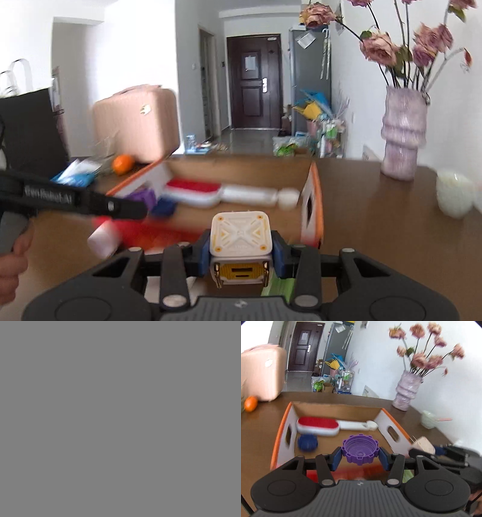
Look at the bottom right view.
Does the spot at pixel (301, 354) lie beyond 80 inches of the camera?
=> yes
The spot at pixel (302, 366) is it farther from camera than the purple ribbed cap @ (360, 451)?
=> yes
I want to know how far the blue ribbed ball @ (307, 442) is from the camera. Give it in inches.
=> Looks like 10.0 inches.
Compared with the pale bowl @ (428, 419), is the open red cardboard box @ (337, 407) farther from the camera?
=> no
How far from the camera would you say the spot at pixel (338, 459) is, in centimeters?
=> 11.5 centimeters, roughly.
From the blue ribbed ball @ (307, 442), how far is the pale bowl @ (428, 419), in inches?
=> Estimated: 22.4 inches.
